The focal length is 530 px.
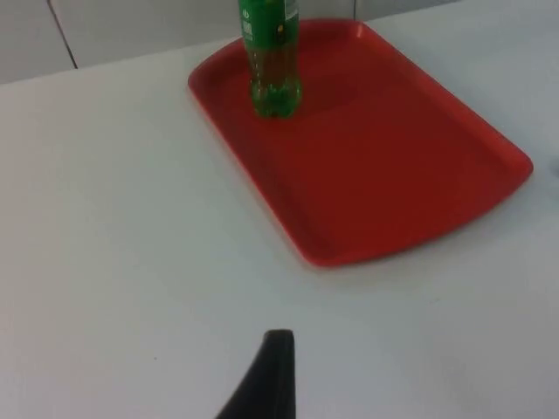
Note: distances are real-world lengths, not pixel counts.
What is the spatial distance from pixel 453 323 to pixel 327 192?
7.05 inches

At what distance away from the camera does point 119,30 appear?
0.699 meters

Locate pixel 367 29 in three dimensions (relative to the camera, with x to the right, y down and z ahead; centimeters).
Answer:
(11.3, -25.5, 72.3)

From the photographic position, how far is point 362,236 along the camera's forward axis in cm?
50.7

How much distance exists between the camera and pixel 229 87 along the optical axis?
26.52 inches

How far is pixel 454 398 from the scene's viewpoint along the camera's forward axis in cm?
40.5

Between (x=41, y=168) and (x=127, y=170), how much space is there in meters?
0.098

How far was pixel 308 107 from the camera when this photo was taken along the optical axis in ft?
2.097

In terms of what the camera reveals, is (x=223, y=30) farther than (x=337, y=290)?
Yes

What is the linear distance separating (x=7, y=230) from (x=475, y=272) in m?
0.451

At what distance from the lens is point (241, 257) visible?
501 mm

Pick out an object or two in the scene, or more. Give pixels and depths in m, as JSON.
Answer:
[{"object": "tray", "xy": [394, 174], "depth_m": 0.559}, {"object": "standing bottle", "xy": [272, 62], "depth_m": 0.570}]

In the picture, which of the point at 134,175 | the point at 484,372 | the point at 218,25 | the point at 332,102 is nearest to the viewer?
the point at 484,372

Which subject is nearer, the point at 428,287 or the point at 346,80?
the point at 428,287

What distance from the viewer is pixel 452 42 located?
0.720 meters

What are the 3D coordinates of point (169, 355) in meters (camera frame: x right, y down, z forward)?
(-0.093, 0.112, 0.440)

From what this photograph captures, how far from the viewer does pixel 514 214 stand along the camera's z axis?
519mm

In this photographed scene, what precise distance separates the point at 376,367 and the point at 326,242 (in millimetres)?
129
